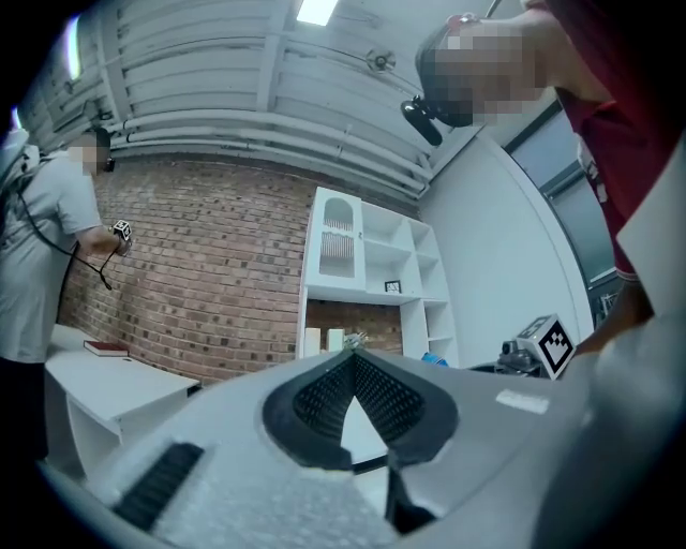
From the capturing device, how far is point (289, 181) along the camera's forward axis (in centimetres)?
131.9

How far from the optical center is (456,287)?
137.4cm

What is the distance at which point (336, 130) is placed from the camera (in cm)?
110.8

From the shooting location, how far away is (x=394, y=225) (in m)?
1.30

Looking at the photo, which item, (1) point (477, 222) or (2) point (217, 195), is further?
(1) point (477, 222)

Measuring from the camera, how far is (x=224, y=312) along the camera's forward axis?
791 mm

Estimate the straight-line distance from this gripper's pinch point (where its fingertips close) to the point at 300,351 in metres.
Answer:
0.60

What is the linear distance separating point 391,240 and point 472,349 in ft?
3.88

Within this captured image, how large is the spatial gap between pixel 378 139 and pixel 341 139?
1.993ft

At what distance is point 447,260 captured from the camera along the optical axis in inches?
59.46

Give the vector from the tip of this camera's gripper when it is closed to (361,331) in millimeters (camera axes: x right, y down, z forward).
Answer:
(89, 354, 947)

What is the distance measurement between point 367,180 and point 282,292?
1.50 meters

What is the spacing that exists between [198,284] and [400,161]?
189.1cm

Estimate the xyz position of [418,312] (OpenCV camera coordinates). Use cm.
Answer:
(45.2, 25.9, 96.7)

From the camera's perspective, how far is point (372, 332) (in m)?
1.08

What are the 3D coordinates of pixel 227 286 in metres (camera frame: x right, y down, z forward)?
(-0.725, 0.090, 0.848)

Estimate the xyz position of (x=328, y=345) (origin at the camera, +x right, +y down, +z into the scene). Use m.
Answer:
(-0.082, 0.318, 0.658)

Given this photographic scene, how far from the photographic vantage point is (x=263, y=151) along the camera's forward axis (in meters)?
1.24

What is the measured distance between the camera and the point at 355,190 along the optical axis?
1597 mm

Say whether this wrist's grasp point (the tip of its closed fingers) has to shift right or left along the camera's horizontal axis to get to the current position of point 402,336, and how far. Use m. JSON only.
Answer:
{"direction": "right", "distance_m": 0.382}

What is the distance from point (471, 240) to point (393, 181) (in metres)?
1.03

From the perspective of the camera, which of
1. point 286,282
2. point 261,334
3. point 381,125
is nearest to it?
point 261,334

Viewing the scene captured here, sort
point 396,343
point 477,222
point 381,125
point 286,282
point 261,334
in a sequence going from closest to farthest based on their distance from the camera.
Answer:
point 261,334, point 286,282, point 396,343, point 477,222, point 381,125

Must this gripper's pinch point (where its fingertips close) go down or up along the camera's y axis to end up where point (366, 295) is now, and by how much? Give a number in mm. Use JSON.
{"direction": "down", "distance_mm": 76}

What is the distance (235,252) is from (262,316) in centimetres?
46.1

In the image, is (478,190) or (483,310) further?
(478,190)

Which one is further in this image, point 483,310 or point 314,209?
point 483,310
